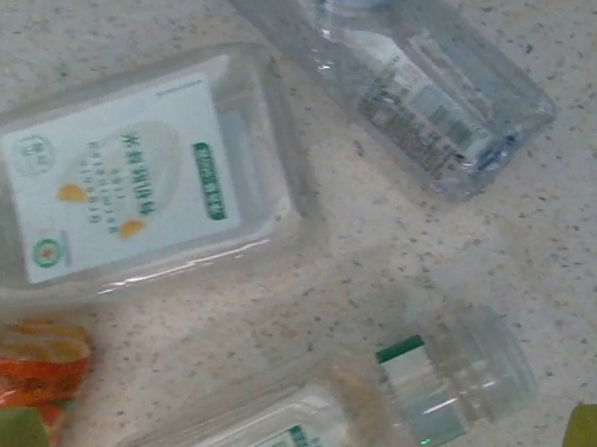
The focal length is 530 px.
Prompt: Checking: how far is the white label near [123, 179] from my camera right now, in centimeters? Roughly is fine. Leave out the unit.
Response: 20

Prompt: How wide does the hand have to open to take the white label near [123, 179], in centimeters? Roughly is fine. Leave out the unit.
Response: 6

